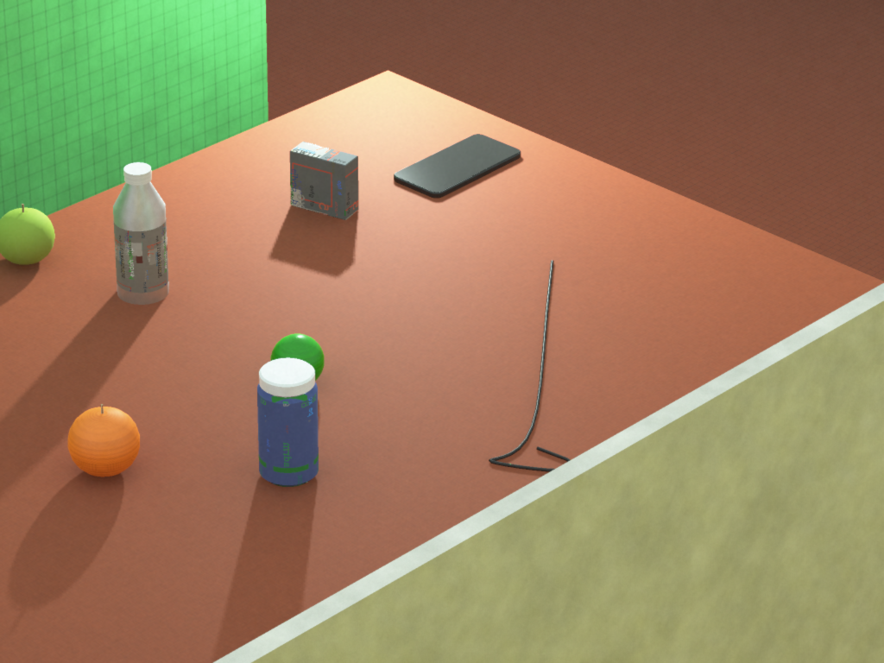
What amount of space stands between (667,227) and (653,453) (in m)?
1.056

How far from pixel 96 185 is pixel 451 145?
521mm

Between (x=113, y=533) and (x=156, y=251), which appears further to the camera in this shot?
(x=156, y=251)

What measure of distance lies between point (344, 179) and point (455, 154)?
209 millimetres

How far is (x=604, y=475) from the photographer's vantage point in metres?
2.568

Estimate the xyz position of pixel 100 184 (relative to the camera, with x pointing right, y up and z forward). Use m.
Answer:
(-0.444, 0.191, 4.046)

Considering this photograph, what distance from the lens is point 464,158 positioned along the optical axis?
12.373 ft

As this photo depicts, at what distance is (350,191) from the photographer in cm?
363.9

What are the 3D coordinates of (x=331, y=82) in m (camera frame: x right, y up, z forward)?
(-0.193, 0.433, 5.409)

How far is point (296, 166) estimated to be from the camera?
3.648 m

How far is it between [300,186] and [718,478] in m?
1.083

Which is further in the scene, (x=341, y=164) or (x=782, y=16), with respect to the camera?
(x=782, y=16)

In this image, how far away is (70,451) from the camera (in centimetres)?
314.2

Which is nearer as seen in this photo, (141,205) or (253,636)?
(253,636)

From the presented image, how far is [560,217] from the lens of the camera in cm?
365.9

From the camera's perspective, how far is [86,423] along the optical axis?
10.268ft

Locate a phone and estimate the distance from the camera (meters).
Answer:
[457, 166], 3.753 meters

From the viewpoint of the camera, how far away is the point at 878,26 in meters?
5.633
